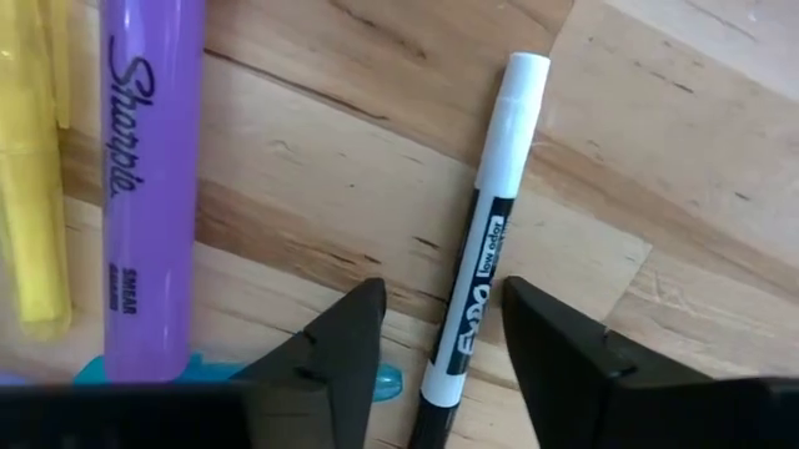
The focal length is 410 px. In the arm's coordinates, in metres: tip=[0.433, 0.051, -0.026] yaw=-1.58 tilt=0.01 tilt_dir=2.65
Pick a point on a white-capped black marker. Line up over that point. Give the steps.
White-capped black marker: at (482, 250)
Spot straight below the gripper: (445, 295)
Error right in the picture ~ 0.005 m
Error up in the picture ~ 0.022 m
Picture right, in the arm's axes = (cos(yaw), sin(yaw)) = (cos(-1.58), sin(-1.58)) = (-0.009, -1.000)
Picture up, in the arm's axes = (-sin(yaw), cos(yaw)) = (1.000, -0.009)
Move = error right * picture right + error up * picture up = 0.005 * (-0.009, -1.000) + 0.022 * (1.000, -0.009) = (0.022, -0.005) m
Target = tip + move = (0.433, 0.051) + (0.022, -0.005) = (0.455, 0.046) m
Distance to move = sqrt(0.022**2 + (-0.005)**2) = 0.023 m
Already lined up (within 0.02 m)? 0.023 >= 0.02, so no
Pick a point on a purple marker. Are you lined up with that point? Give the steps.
Purple marker: at (147, 175)
Spot straight below the gripper: (445, 295)
Error right in the picture ~ -0.056 m
Error up in the picture ~ 0.039 m
Picture right, in the arm's axes = (cos(yaw), sin(yaw)) = (cos(-1.58), sin(-1.58)) = (-0.009, -1.000)
Picture up, in the arm's axes = (-sin(yaw), cos(yaw)) = (1.000, -0.009)
Move = error right * picture right + error up * picture up = -0.056 * (-0.009, -1.000) + 0.039 * (1.000, -0.009) = (0.040, 0.056) m
Target = tip + move = (0.433, 0.051) + (0.040, 0.056) = (0.473, 0.107) m
Distance to move = sqrt(0.040**2 + 0.056**2) = 0.069 m
Lined up (within 0.02 m)? 0.069 >= 0.02, so no
